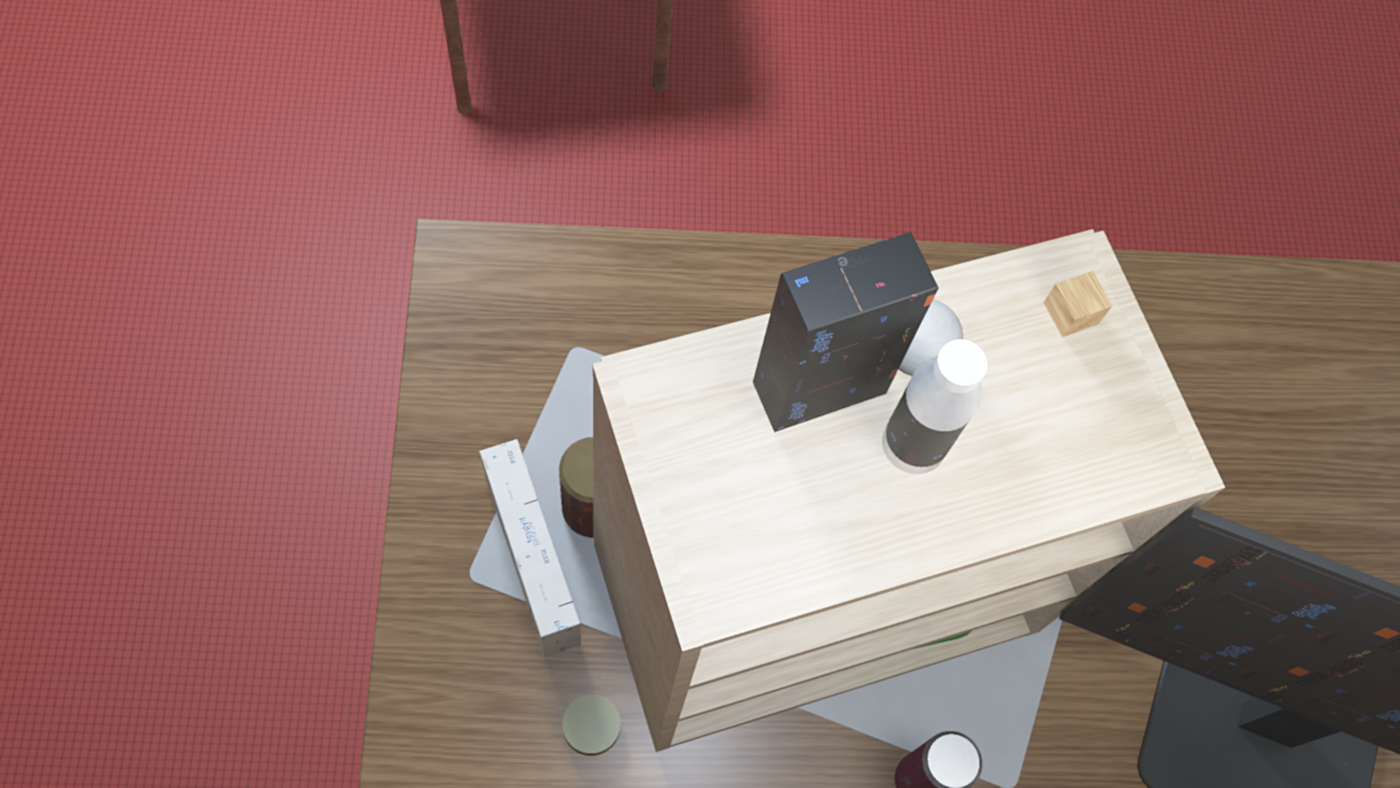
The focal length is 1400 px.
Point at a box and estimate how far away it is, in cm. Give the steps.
Location: (531, 548)
Edge pixels: (497, 446), (565, 649)
Size in pixels = √((565 − 497)² + (649 − 446)²) = 214 px
True size ≈ 20.4 cm
Depth = focal length × true size / size in pixels = 1400 × 20.4 / 214 = 133.5 cm
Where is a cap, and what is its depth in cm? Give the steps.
Location: (591, 725)
Edge pixels: (591, 694), (591, 755)
Size in pixels = 755 − 694 = 61 px
True size ≈ 5.6 cm
Depth = focal length × true size / size in pixels = 1400 × 5.6 / 61 = 128.5 cm
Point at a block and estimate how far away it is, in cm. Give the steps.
Location: (1077, 303)
Edge pixels: (1051, 317), (1102, 290)
Size in pixels = √((1102 − 1051)² + (317 − 290)²) = 58 px
True size ≈ 4.1 cm
Depth = focal length × true size / size in pixels = 1400 × 4.1 / 58 = 99.0 cm
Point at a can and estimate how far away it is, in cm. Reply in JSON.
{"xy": [941, 763], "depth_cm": 122.1}
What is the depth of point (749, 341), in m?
1.01
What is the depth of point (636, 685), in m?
1.35
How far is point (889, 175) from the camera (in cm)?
270.3
